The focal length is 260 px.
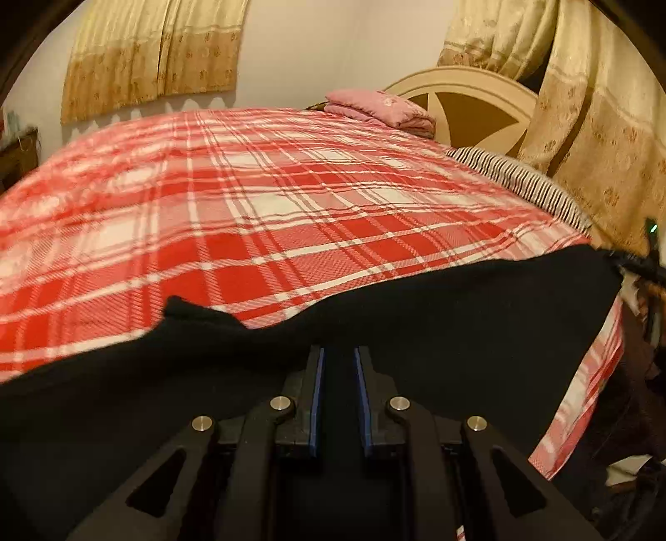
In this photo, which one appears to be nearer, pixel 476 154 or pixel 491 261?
pixel 491 261

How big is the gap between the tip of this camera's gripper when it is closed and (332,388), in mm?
29

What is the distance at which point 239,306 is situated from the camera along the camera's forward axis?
0.429 feet

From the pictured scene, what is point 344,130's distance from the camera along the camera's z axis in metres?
0.684

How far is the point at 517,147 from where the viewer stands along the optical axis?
31.33 inches

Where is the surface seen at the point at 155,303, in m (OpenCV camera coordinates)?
(-0.102, 0.009, 0.118)

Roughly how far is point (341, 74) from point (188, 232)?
2.326 meters

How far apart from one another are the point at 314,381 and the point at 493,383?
107mm

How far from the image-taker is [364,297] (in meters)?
0.137

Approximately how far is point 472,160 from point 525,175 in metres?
0.203

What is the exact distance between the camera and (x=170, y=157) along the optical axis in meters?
0.293

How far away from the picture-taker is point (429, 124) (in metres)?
1.057

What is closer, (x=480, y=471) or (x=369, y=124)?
(x=480, y=471)

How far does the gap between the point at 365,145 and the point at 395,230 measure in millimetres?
412

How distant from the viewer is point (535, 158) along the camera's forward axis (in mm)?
678

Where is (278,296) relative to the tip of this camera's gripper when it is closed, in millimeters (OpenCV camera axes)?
(-32, -30, 12)

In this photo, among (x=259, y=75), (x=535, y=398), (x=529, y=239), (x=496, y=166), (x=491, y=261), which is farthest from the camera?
(x=259, y=75)

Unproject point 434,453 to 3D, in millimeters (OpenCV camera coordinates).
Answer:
(26, 44, 54)

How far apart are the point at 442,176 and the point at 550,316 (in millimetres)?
410

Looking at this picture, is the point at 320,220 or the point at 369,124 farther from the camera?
the point at 369,124

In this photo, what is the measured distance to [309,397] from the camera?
7.9 cm

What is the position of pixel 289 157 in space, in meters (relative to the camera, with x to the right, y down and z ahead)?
(-0.070, -0.194, 0.345)

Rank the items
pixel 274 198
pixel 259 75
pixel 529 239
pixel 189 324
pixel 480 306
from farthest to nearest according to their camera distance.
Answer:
pixel 259 75 > pixel 529 239 > pixel 274 198 > pixel 480 306 > pixel 189 324

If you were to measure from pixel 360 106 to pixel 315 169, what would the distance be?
1.020 meters

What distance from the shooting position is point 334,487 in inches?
2.85

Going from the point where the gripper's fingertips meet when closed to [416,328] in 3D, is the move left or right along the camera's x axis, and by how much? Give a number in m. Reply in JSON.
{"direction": "right", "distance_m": 0.045}

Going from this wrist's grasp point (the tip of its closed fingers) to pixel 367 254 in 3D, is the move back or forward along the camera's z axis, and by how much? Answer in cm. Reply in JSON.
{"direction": "forward", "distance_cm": 6.2}
